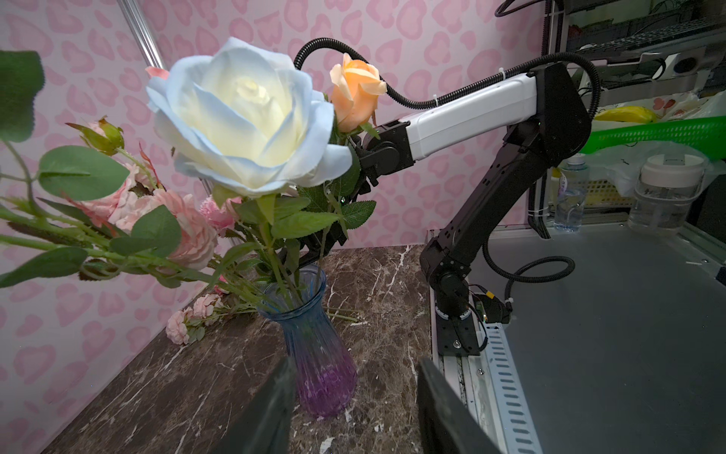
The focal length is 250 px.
| the vase lateral offset from jaws | 5.8 cm to the left |
